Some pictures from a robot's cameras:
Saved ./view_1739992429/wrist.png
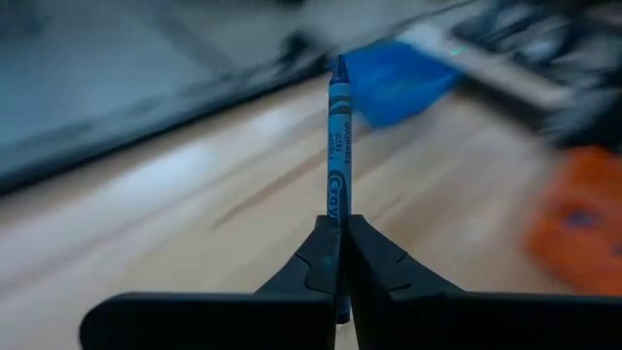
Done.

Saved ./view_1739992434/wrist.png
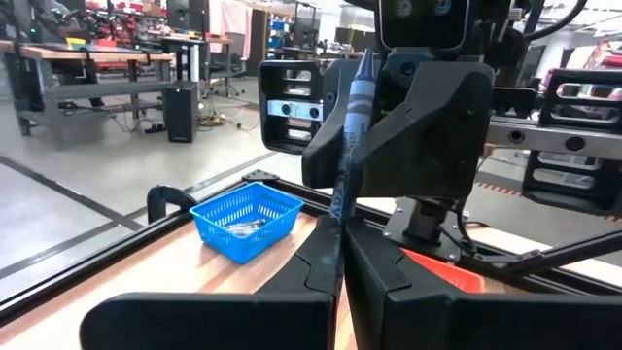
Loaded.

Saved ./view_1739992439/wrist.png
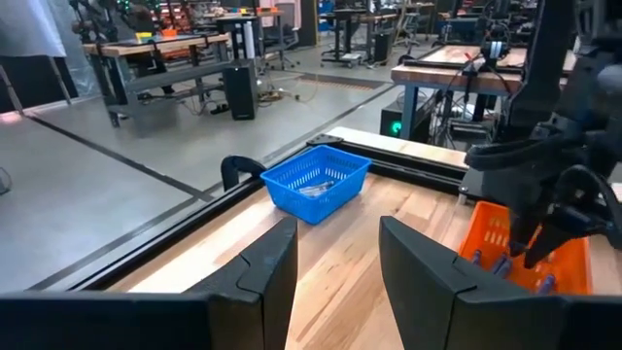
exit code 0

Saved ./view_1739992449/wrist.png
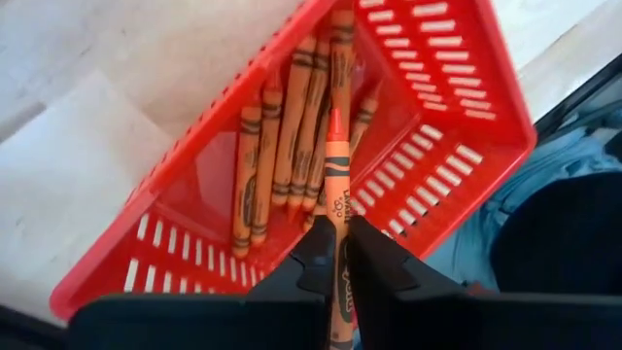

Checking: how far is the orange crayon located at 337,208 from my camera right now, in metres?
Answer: 0.096 m
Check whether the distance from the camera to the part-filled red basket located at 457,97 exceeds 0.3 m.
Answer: No
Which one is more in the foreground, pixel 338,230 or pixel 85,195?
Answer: Pixel 338,230
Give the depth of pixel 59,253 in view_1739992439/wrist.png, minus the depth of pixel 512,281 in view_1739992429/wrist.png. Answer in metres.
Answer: 1.449 m
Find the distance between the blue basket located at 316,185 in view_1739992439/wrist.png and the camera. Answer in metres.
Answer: 0.567 m
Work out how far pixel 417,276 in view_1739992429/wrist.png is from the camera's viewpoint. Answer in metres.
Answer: 0.065 m
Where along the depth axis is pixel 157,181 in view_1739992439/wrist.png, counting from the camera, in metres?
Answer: 2.390 m
